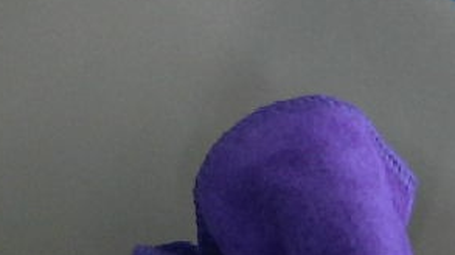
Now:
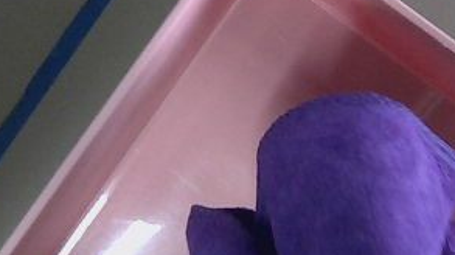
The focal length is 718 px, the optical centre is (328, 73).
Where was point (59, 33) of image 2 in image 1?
out of view
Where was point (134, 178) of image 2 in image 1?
out of view
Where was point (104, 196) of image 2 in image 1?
out of view
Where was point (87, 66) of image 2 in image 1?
out of view
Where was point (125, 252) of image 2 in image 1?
out of view
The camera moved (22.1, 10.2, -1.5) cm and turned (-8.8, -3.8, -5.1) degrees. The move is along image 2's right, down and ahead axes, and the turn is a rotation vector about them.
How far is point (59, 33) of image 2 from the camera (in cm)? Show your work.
Same point in image 1: out of view, so can't triangulate
Depth ~ 37.2 cm
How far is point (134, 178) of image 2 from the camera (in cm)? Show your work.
Same point in image 1: out of view, so can't triangulate
Depth ~ 37.5 cm
